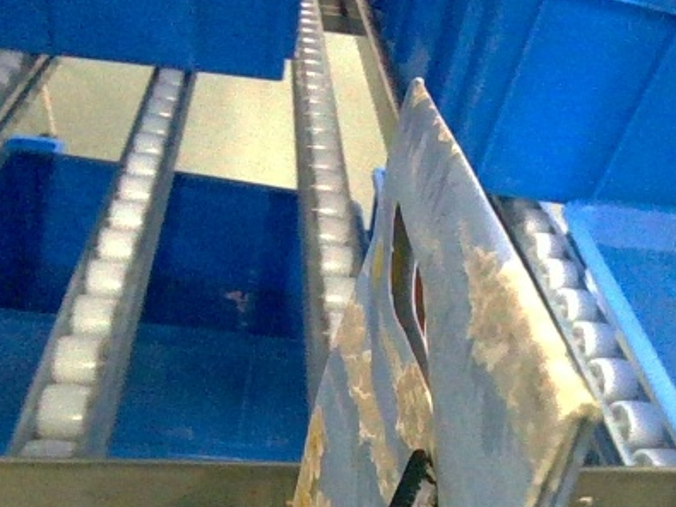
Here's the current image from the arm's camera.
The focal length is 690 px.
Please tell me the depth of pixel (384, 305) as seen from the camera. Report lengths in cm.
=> approx. 13.3 centimeters
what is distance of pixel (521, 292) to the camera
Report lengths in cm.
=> approx. 7.3 centimeters
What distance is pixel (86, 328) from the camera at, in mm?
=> approx. 396 millimeters
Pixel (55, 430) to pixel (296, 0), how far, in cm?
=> approx. 44.0 centimeters
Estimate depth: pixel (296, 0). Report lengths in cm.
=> approx. 63.1 centimeters
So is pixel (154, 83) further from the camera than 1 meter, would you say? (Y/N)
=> N
